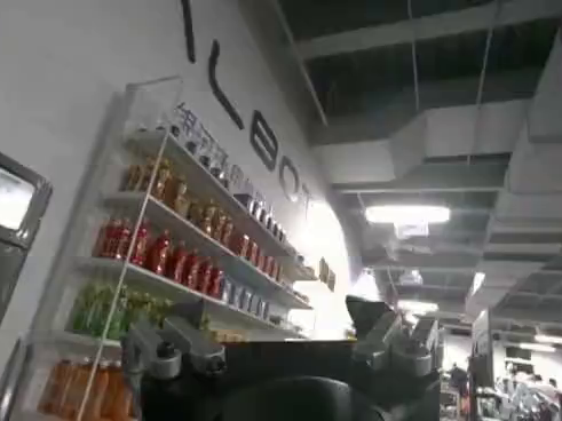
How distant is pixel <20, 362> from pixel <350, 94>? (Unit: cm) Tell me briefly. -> roughly 483 centimeters
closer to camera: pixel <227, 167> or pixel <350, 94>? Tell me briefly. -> Going with pixel <227, 167>.
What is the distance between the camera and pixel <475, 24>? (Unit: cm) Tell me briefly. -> Looks like 352 centimeters.
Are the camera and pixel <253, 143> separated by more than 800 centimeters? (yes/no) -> No.
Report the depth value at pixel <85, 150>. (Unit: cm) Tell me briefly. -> I'd say 179 centimeters.
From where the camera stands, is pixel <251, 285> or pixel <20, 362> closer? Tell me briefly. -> It's pixel <20, 362>.
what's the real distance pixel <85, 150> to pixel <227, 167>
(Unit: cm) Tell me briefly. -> It comes to 137 centimeters.
